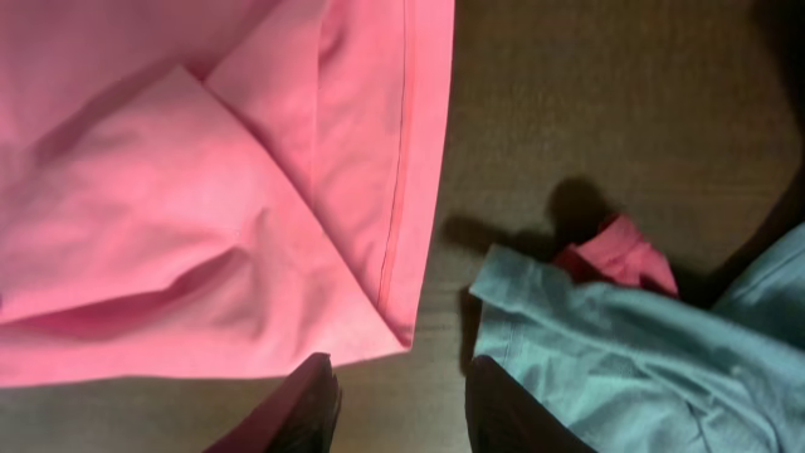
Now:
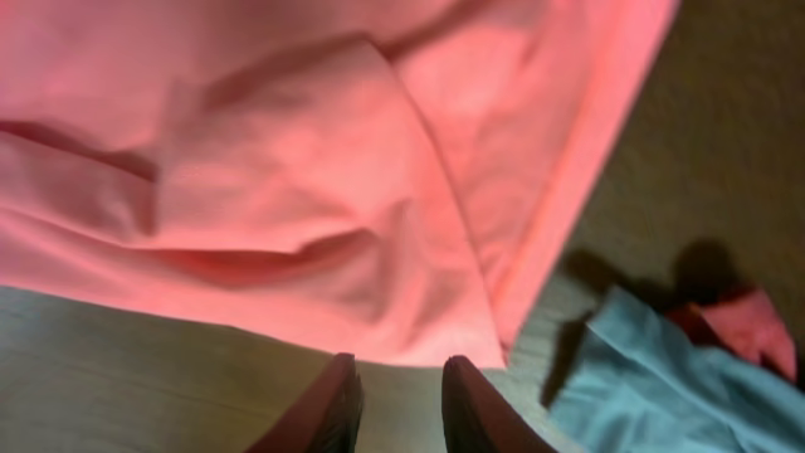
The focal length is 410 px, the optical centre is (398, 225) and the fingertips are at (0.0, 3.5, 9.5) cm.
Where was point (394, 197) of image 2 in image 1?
[254, 209]
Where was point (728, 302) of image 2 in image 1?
[598, 235]
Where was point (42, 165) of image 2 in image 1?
out of view
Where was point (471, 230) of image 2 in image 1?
[332, 225]
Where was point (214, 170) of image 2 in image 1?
[50, 228]
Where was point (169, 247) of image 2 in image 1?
[23, 315]
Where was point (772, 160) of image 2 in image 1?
[608, 87]
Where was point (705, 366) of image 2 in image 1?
[585, 302]
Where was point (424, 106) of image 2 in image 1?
[250, 114]
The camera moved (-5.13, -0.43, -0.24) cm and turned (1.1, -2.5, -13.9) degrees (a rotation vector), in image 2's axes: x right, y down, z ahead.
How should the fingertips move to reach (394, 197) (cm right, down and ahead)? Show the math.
In image 1: (254, 209)
Lens distortion: small
With the camera's turn undone = (254, 209) rotated by (-1.1, 2.5, 13.9) degrees = (281, 186)
Shift in x = 281 − 394 = -113 px
Pixels from centre = 281 − 398 = -117 px
Depth = (focal length × move right − pixels from centre × move ahead) ÷ shift = (410 × (-5.13) − (-117) × (-0.24)) ÷ (-113) = (-2103.3 − 28.08) ÷ (-113) = -2131.38 ÷ (-113) = 18.9 cm
Right of the camera = (x − centre x) × depth ÷ focal length = (394 − 398) × 18.9 ÷ 410 = -0.2 cm
Down from the camera = (y − centre y) × depth ÷ focal length = (197 − 225) × 18.9 ÷ 410 = -1.3 cm
From the fingertips = (right, down, depth) − fingertips = (-0.2, -1.3, 18.9) − (0.0, 3.5, 9.5) = (-0.2, -4.8, 9.4) cm
If I closed now, would that point be between the fingertips? no
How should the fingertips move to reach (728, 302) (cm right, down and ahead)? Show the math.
In image 1: (598, 235)
Lens distortion: small
With the camera's turn undone = (598, 235) rotated by (-1.1, 2.5, 13.9) degrees = (611, 294)
Shift in x = 611 − 728 = -117 px
Pixels from centre = 611 − 398 = 213 px
Depth = (focal length × move right − pixels from centre × move ahead) ÷ shift = (410 × (-5.13) − 213 × (-0.24)) ÷ (-117) = (-2103.3 − (-51.12)) ÷ (-117) = -2052.18 ÷ (-117) = 17.5 cm
Right of the camera ≈ 14.3 cm
Down from the camera ≈ 3.3 cm
From the fingertips = (right, down, depth) − fingertips = (14.3, 3.3, 17.5) − (0.0, 3.5, 9.5) = (14.3, -0.2, 8.0) cm
If I closed now, would that point be between the fingertips? no
